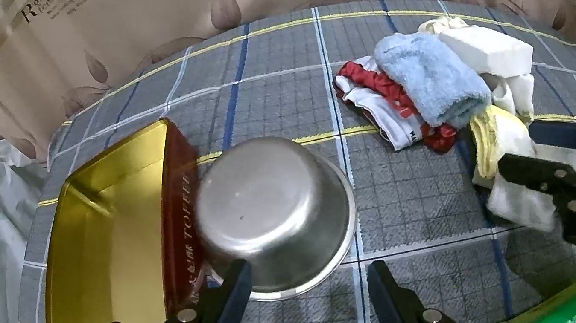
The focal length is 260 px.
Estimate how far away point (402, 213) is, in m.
0.177
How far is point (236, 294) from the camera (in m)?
0.093
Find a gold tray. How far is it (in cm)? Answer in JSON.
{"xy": [124, 252], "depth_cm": 20.0}
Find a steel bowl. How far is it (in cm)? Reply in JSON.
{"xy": [274, 206], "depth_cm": 15.3}
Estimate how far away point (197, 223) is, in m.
0.159
